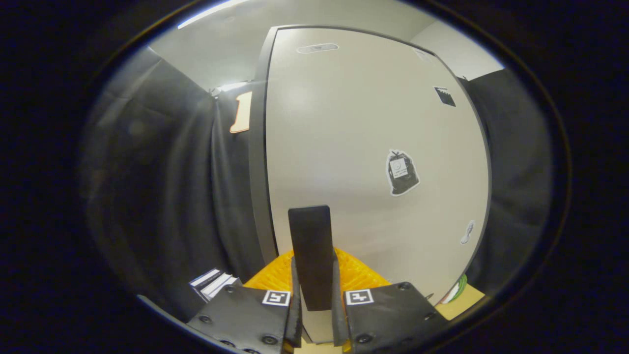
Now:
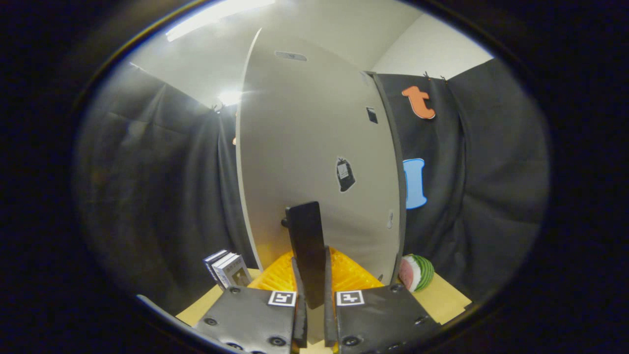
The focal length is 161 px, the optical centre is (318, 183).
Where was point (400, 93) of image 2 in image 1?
hidden
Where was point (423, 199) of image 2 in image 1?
hidden
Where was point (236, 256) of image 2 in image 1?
[231, 280]
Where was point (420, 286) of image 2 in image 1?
[452, 299]
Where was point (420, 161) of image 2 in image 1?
hidden
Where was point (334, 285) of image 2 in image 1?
on the gripper
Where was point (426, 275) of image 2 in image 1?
[460, 289]
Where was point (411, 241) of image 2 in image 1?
hidden
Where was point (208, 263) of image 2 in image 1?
[196, 288]
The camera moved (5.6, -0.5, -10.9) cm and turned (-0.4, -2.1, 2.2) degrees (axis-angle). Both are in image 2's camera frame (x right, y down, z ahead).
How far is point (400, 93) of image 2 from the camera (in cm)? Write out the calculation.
In image 1: hidden, so can't triangulate
Depth by eye ~ 38.1 cm
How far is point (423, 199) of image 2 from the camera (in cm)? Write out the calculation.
In image 1: hidden, so can't triangulate
Depth by eye ~ 40.7 cm
